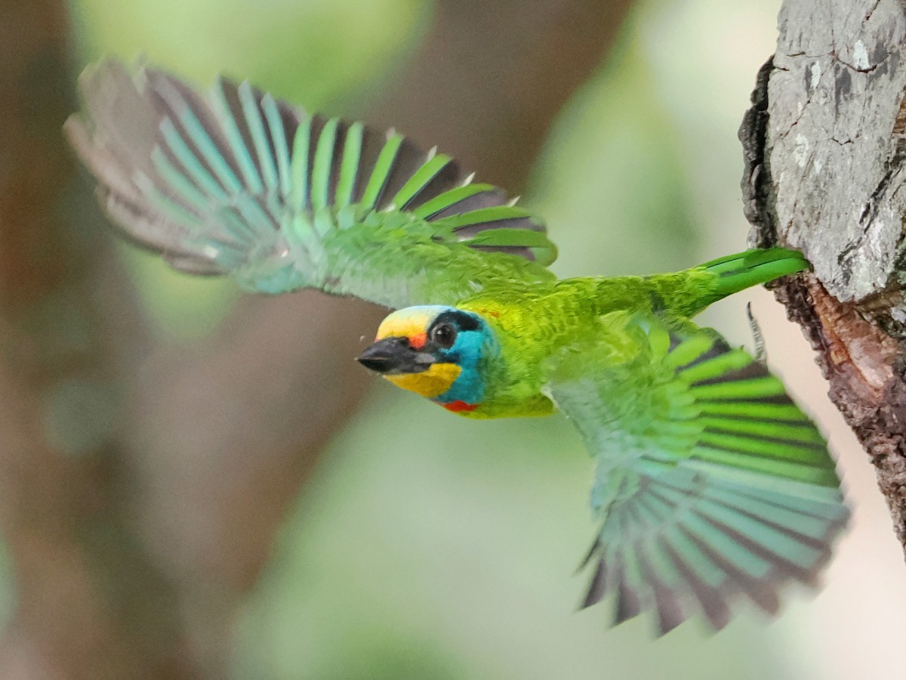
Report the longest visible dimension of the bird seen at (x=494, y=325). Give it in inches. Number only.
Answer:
11.2
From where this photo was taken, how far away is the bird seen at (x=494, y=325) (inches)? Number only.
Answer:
16.8
